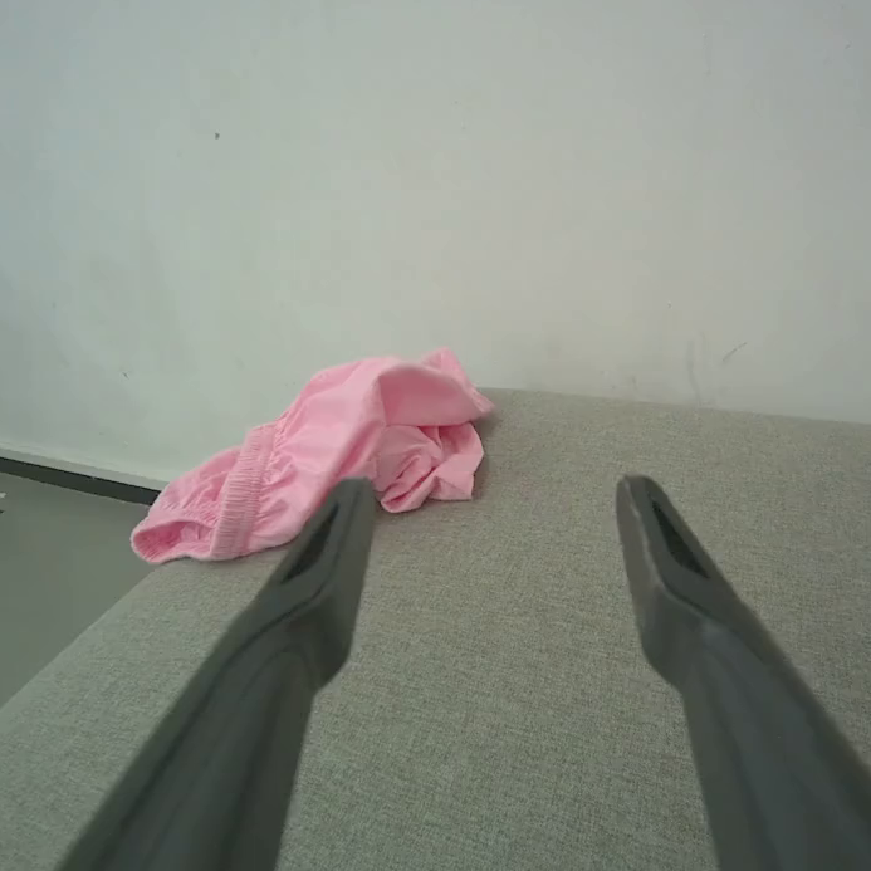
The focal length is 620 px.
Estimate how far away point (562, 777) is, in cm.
23.3
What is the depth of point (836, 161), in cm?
47.6
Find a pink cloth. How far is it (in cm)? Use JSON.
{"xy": [373, 425], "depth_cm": 35.3}
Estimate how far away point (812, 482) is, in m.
0.370
